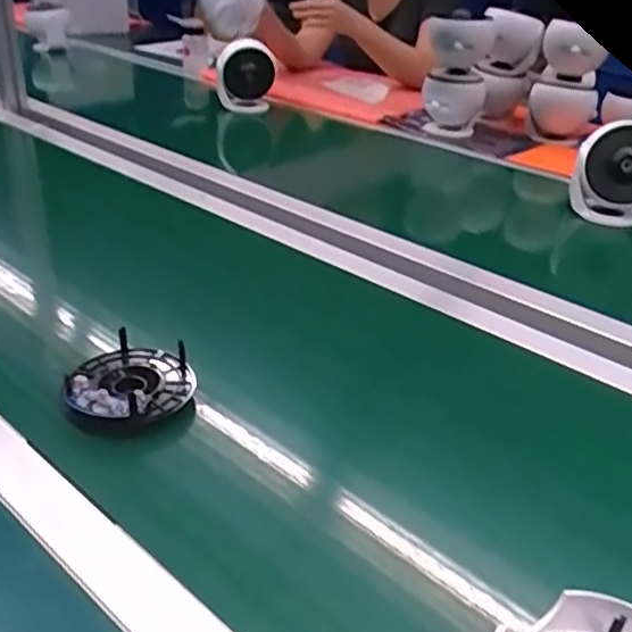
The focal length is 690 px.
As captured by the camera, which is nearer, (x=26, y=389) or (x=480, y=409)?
(x=26, y=389)

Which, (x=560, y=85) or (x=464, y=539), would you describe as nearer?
(x=560, y=85)

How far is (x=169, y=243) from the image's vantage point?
4.434 ft

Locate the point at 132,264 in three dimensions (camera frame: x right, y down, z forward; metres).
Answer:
(-0.363, -0.102, 1.358)

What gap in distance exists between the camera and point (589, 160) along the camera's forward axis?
2.992 ft

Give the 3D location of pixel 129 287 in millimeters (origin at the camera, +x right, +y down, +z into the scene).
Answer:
(-380, -59, 1397)

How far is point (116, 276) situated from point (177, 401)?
34.96 inches

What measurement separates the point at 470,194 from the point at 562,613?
41.69 inches

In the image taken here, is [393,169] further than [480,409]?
No

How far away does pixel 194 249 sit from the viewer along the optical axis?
54.40 inches

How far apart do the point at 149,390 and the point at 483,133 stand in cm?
94.2

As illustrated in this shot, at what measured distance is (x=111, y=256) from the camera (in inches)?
52.21

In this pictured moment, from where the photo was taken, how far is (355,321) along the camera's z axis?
164.4 cm

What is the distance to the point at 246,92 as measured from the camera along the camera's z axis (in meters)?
1.267

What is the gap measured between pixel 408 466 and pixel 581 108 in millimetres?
1039

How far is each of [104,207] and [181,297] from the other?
292 millimetres

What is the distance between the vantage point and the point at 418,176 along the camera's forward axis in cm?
137.5

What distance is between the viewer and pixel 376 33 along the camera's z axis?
147.6cm

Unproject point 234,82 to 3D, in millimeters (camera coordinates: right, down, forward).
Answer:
(-151, -433, 1279)

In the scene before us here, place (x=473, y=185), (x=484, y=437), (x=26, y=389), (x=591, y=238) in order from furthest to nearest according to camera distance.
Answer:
(x=484, y=437) > (x=473, y=185) > (x=26, y=389) > (x=591, y=238)

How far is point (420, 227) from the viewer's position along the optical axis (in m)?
1.442

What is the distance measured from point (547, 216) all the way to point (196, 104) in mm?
832

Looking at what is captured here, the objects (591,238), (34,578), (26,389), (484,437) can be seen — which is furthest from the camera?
(484,437)
